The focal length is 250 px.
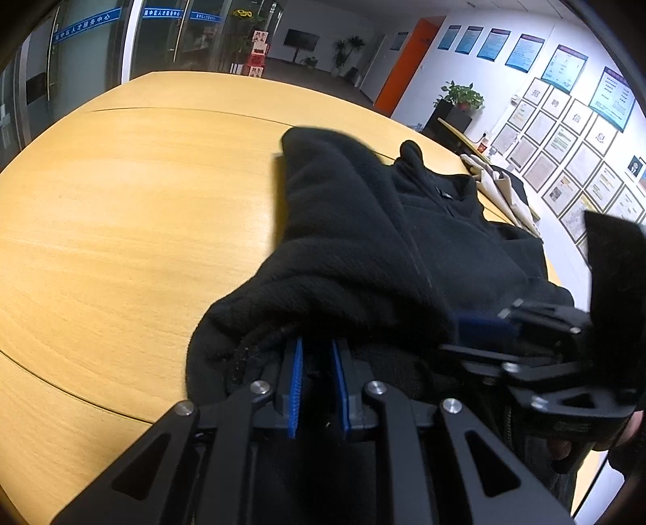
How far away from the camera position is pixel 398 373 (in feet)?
0.404

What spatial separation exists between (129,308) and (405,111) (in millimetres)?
4540

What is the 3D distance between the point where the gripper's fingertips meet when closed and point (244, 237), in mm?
92

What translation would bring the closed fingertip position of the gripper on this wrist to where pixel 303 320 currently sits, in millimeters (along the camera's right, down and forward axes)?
(-5, -16, -24)

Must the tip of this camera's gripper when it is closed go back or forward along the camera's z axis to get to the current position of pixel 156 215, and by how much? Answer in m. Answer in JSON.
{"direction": "forward", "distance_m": 0.026}

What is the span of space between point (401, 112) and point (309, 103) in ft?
13.625

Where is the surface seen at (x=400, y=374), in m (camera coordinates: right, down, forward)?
(0.047, 0.053, 0.123)

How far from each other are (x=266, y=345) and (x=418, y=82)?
4599 mm

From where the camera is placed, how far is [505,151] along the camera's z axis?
1.526m

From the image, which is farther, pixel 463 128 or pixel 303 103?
pixel 463 128

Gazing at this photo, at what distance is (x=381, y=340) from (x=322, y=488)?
0.083 meters

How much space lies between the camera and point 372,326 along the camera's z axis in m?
0.113

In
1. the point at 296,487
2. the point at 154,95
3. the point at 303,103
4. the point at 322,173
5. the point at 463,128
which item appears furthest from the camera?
the point at 463,128

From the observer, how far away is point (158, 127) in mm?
231

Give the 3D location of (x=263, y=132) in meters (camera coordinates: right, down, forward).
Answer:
(-0.070, -0.194, 0.287)

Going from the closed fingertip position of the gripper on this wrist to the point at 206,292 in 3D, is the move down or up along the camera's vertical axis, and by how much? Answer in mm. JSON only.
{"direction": "up", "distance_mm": 25}

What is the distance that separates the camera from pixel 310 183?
16.5cm

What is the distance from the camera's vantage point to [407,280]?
11.0 centimetres

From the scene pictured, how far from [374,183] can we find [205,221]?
132mm

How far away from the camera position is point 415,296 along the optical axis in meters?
0.110

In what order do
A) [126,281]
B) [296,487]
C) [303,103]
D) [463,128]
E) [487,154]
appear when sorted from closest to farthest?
[296,487] → [126,281] → [303,103] → [487,154] → [463,128]

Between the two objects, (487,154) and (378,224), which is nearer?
(378,224)

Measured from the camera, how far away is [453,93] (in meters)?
1.817

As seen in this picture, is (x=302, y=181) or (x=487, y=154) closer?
(x=302, y=181)

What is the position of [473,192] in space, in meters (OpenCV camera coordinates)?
(0.285, -0.152, 0.359)

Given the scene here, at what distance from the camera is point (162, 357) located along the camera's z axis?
108 mm

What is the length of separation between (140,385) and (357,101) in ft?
17.778
